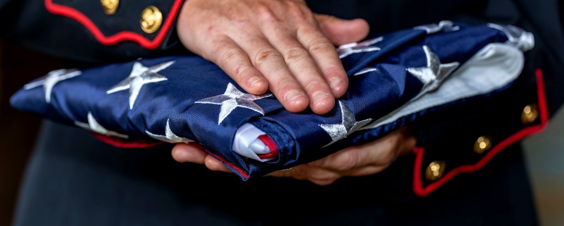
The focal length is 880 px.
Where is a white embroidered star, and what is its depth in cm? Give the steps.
Location: (234, 102)
Endpoints: (196, 103), (272, 94)
Apparent span = √((272 − 196)² + (103 − 94)²) = 77 px
Actual span ≈ 6.1 cm
Depth = focal length × actual span ÷ apparent span = 880 × 6.1 ÷ 77 = 69.7 cm
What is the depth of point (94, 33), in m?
0.846
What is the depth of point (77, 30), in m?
0.864
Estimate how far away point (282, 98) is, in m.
0.702
